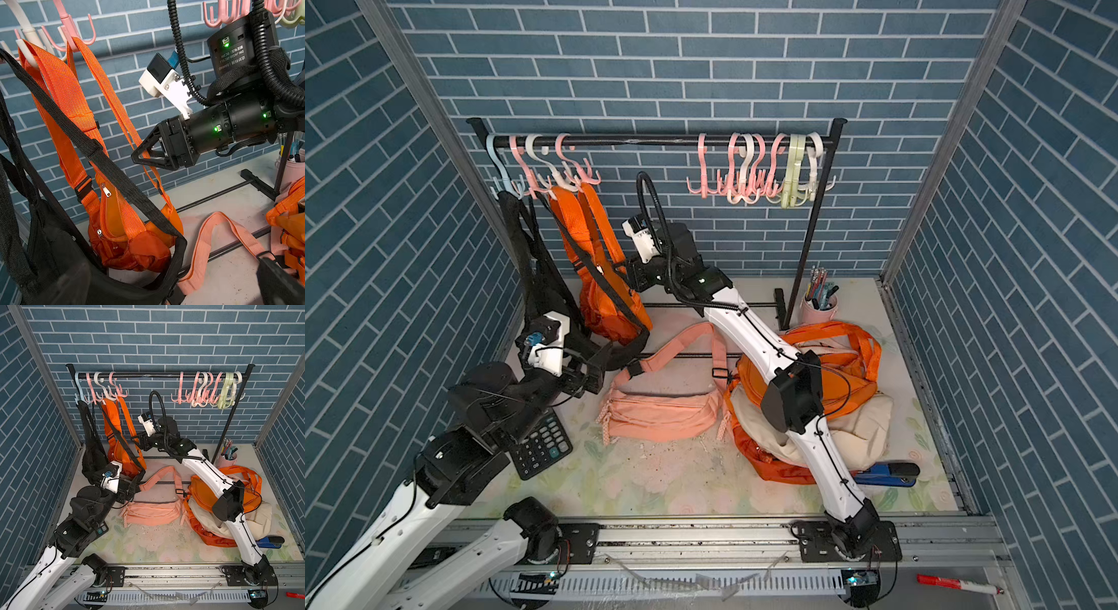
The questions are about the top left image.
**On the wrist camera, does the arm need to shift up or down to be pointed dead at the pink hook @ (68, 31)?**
up

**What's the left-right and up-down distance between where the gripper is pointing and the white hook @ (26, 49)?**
18.4cm left, then 11.0cm up

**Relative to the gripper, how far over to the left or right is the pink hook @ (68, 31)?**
14.2cm left

